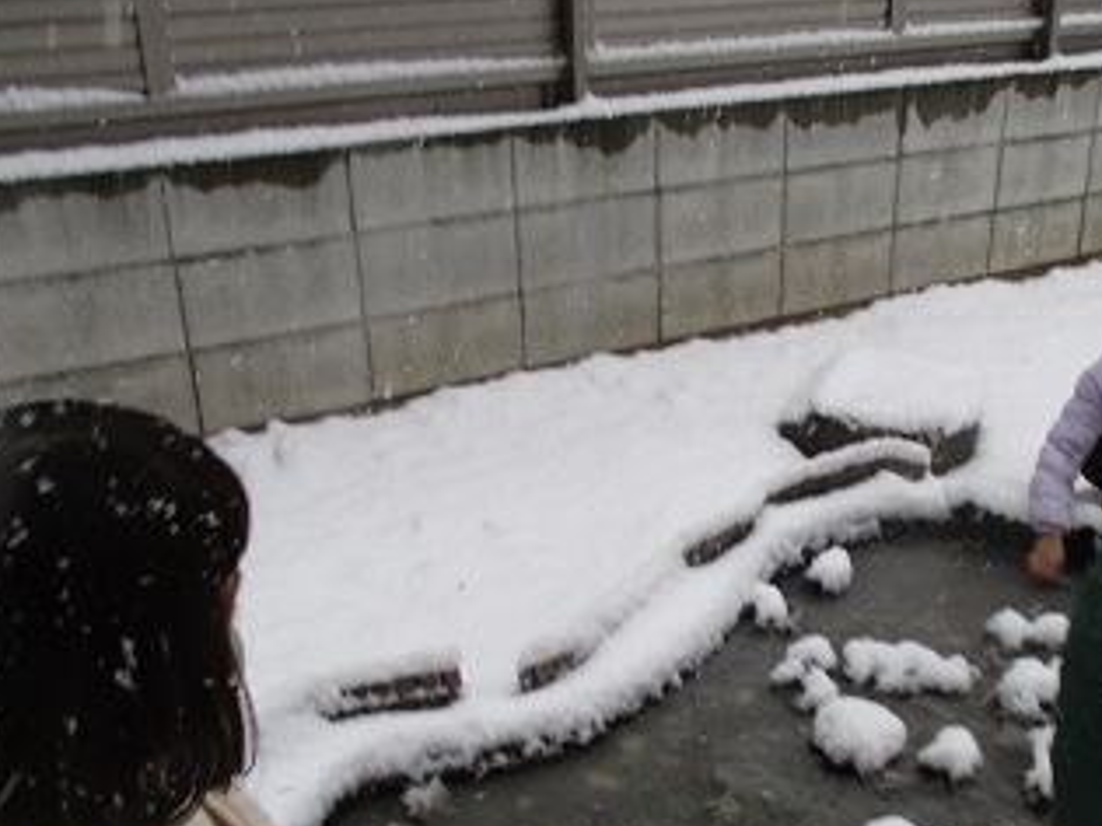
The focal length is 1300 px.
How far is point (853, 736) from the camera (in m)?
3.693
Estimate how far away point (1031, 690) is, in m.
3.959
